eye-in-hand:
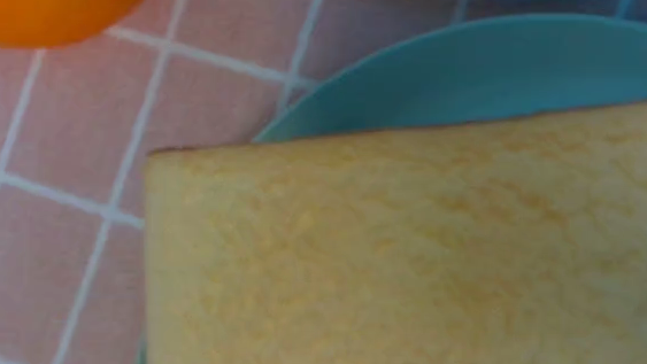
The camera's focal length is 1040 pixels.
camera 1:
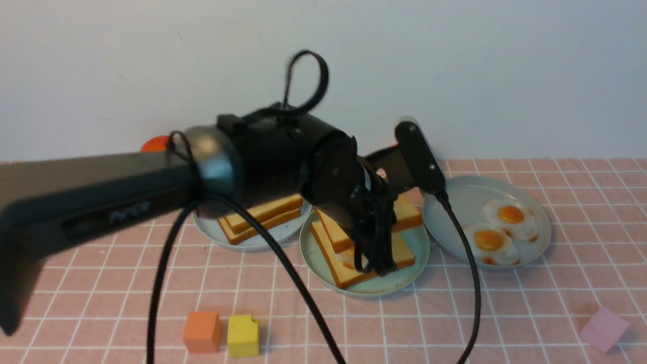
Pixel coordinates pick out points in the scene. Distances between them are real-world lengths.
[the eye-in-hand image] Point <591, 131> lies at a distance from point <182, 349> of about 0.06 m.
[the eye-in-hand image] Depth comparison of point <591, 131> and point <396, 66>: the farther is point <396, 66>.
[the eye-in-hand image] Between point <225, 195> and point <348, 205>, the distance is 0.02 m.
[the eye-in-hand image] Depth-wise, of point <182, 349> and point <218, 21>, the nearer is point <182, 349>.
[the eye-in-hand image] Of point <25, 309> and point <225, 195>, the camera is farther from point <25, 309>.
